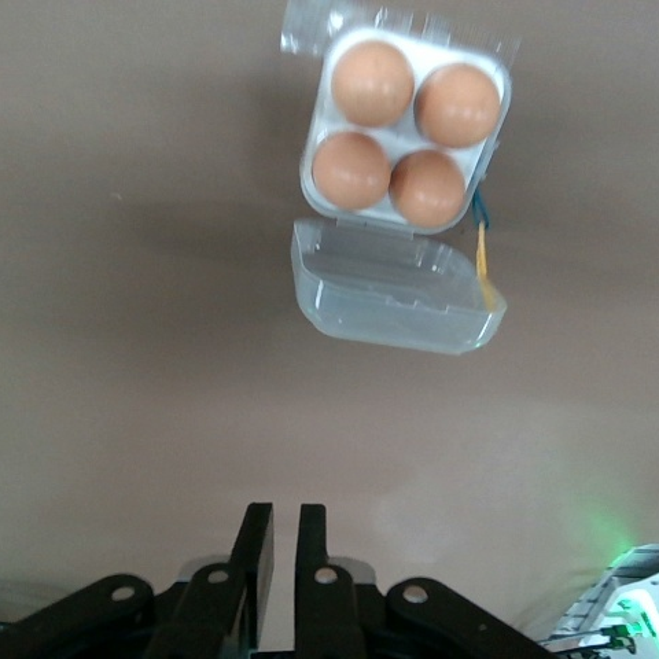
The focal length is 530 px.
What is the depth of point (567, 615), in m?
0.746
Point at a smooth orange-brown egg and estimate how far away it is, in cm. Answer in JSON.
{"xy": [427, 188], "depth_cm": 28.4}
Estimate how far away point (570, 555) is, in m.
0.640
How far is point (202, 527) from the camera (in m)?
0.549
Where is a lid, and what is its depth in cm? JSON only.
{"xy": [375, 287], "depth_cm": 26.5}
